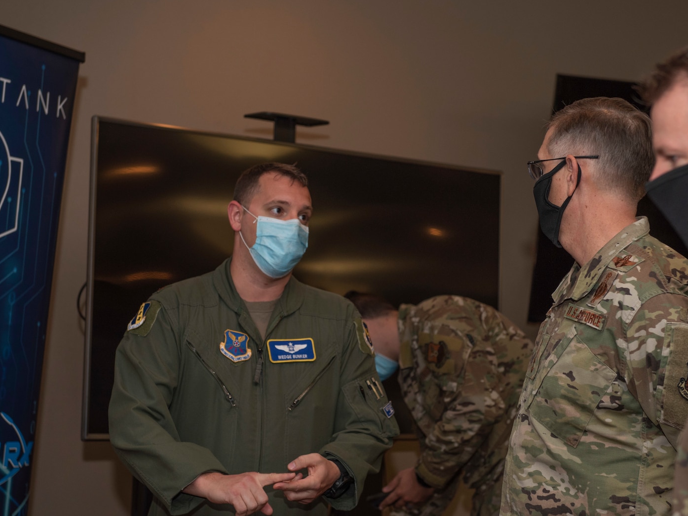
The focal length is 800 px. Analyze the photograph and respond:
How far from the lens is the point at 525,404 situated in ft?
5.60

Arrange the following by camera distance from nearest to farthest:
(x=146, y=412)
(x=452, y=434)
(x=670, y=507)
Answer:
1. (x=670, y=507)
2. (x=146, y=412)
3. (x=452, y=434)

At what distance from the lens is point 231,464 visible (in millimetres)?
2103

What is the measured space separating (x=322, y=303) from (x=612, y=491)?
106 centimetres

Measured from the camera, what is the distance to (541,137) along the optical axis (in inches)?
161

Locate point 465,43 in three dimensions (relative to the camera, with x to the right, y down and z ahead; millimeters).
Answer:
(606, -1072, 4022)

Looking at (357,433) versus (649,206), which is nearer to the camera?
(357,433)

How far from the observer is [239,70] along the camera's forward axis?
11.9 feet

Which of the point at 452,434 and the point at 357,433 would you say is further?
the point at 452,434

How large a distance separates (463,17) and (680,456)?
10.8 feet

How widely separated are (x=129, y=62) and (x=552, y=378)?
248 cm

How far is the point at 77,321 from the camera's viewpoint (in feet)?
10.8

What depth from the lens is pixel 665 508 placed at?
1.52 m

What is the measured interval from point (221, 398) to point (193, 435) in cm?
12

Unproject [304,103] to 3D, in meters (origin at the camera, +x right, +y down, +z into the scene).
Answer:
(-0.18, -0.71, 3.74)

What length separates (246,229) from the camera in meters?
2.37

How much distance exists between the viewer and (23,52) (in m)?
2.64

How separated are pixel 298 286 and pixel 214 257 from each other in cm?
74

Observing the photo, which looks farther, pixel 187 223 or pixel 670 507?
pixel 187 223

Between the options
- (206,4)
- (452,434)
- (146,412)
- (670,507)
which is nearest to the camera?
(670,507)

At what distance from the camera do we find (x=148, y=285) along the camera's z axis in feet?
9.53

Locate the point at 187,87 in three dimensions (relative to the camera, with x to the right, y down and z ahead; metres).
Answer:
(-0.68, -0.74, 3.52)

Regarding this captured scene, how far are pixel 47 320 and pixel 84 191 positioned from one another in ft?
2.54
